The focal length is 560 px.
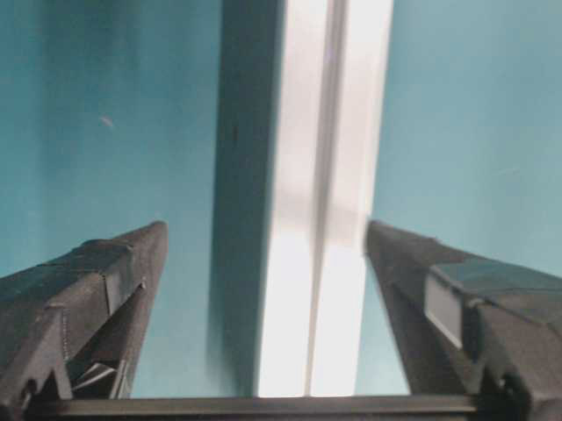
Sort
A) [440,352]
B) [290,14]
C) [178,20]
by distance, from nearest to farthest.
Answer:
1. [440,352]
2. [290,14]
3. [178,20]

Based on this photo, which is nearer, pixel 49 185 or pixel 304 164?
pixel 304 164

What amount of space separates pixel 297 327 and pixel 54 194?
121mm

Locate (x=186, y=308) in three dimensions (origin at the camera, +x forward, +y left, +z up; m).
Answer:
(0.238, 0.036, -0.043)

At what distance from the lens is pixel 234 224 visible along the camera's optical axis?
23.4cm

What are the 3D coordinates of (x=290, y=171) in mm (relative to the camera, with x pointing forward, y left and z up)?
(169, -6, 11)

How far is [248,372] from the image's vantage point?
0.24 m

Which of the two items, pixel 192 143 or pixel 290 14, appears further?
pixel 192 143

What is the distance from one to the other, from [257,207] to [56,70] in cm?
9.9

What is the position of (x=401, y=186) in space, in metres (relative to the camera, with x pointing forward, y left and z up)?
(0.233, -0.055, 0.009)

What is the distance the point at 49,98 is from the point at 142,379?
12.5 centimetres

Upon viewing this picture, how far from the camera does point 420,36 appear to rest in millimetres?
226

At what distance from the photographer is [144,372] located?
9.49 inches

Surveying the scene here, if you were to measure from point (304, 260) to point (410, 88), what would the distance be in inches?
3.84

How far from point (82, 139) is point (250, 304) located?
9.8cm

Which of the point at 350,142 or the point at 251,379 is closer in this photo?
the point at 350,142

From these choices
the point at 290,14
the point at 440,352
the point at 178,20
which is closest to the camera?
the point at 440,352

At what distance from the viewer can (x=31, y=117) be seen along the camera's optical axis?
0.23 metres

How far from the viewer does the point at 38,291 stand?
9.2 centimetres

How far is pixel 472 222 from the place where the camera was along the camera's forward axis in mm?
236

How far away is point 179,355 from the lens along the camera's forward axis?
24.1cm

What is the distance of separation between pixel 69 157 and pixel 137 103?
1.42 inches

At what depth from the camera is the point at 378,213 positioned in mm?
235
